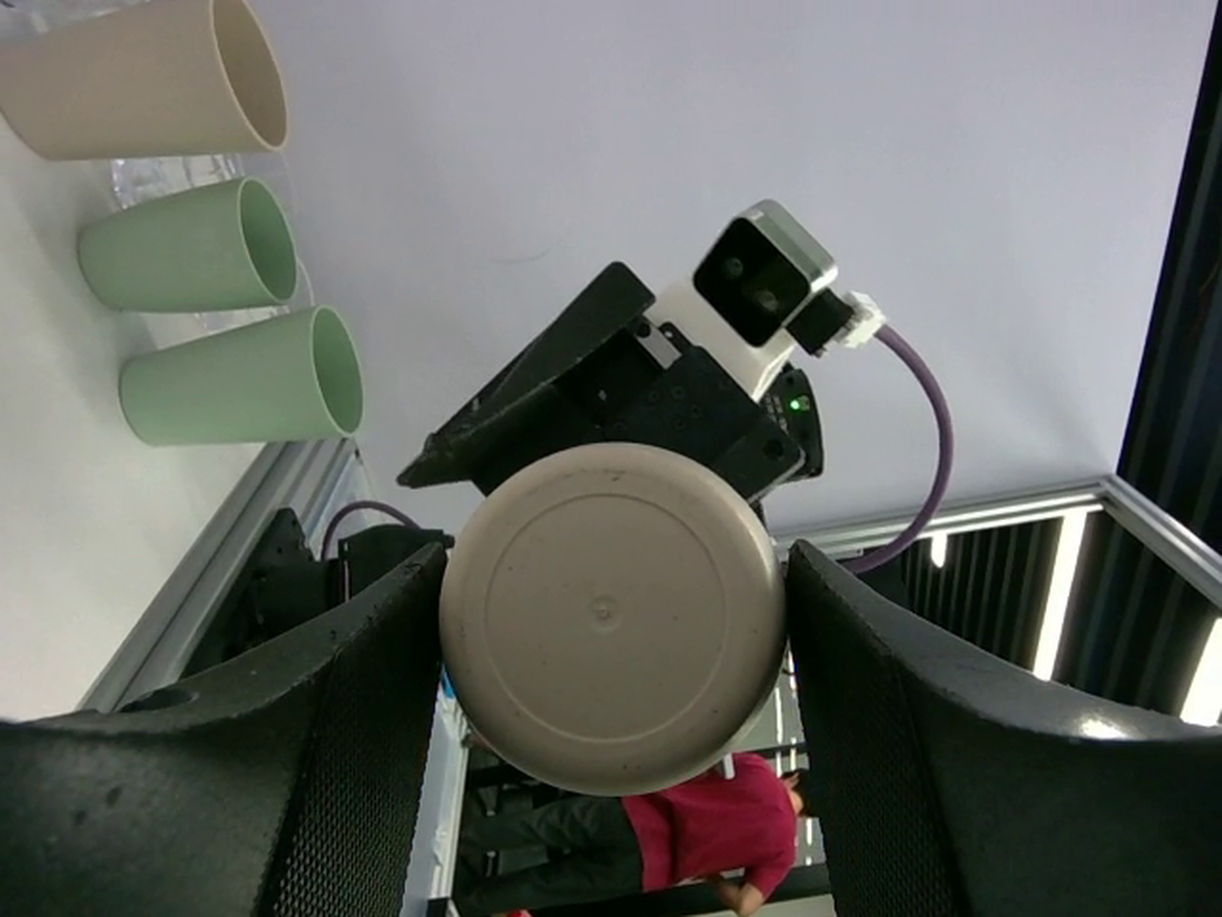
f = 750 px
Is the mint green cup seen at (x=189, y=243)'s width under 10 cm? Yes.
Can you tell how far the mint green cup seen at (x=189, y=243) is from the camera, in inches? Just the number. 17.0
